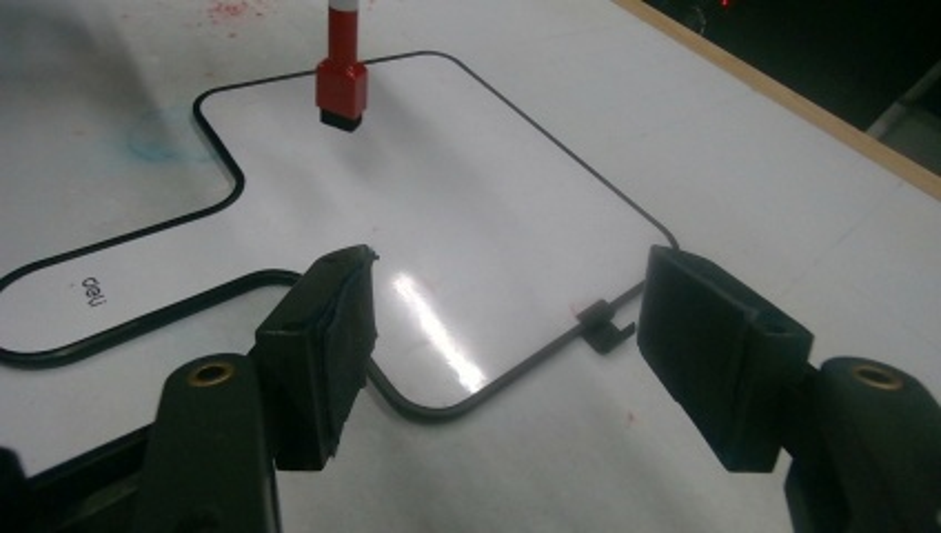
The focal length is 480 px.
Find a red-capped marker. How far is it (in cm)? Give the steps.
Position in the image: (340, 72)
Endpoints: (318, 65), (362, 65)
Size in pixels = 362 - 318 = 44 px
True size ≈ 1.6 cm
Distance = focal length × true size / size in pixels = 480 × 1.6 / 44 = 17.5 cm
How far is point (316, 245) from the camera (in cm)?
18.9
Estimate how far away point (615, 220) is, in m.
0.235
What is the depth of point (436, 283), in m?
0.188
